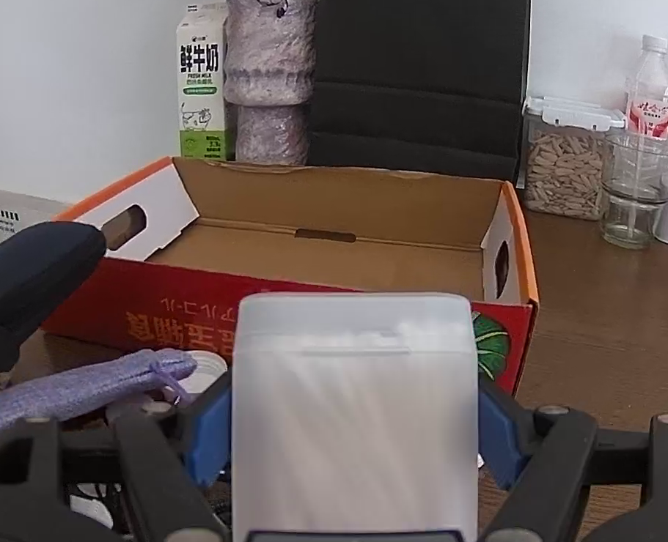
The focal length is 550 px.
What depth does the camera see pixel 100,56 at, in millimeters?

893 millimeters.

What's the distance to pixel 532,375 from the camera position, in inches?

12.9 inches.

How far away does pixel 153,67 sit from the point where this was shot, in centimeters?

85.6 centimeters.

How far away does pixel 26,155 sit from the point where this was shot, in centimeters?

108.1 centimeters.

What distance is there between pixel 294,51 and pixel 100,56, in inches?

18.7 inches.

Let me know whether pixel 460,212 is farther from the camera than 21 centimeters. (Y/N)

Y.

